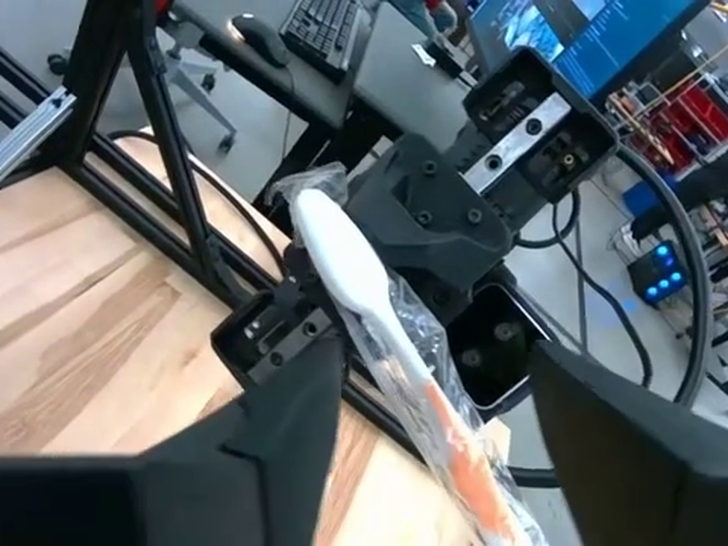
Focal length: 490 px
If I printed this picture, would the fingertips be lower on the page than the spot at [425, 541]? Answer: No.
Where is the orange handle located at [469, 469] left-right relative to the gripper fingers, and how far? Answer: Right by 1.0 cm.
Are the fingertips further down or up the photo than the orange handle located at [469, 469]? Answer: Up.
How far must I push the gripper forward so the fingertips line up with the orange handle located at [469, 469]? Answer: 0.5 cm.
